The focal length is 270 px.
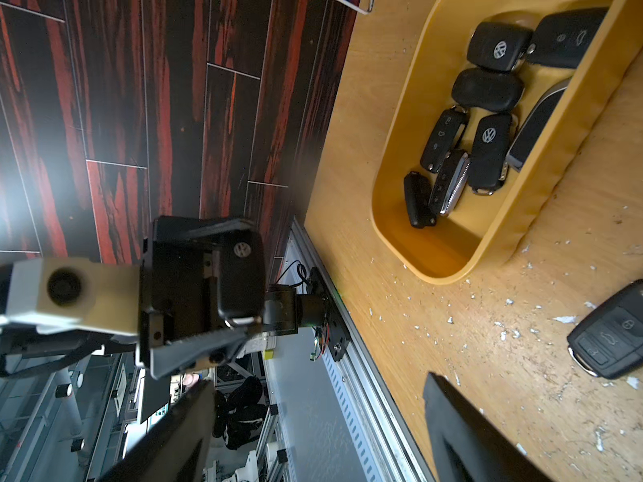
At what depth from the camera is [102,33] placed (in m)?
0.465

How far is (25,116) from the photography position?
48.4 cm

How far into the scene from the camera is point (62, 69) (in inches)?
18.51

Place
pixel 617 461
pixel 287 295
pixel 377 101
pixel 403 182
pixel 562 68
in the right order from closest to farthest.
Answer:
pixel 617 461, pixel 562 68, pixel 403 182, pixel 377 101, pixel 287 295

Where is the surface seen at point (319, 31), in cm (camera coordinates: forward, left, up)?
(58.3, 0.5, 42.6)

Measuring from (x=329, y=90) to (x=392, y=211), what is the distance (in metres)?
0.445

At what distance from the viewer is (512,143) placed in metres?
0.242

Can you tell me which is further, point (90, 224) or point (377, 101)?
point (90, 224)

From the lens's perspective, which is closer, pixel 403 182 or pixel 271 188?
pixel 403 182

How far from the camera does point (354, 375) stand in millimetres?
467

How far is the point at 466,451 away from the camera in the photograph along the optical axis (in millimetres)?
75

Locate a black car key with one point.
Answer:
[240,280]

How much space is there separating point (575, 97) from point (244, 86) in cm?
58.5

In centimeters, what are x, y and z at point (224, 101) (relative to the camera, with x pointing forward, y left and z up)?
(58.9, 21.6, 28.9)

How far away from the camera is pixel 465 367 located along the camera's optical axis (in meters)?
0.286

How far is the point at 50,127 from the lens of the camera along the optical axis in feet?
1.653

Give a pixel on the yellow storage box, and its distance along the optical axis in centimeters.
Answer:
(506, 234), 20.9 centimeters

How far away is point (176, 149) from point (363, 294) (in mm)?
513

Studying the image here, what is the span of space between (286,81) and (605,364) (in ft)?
2.146
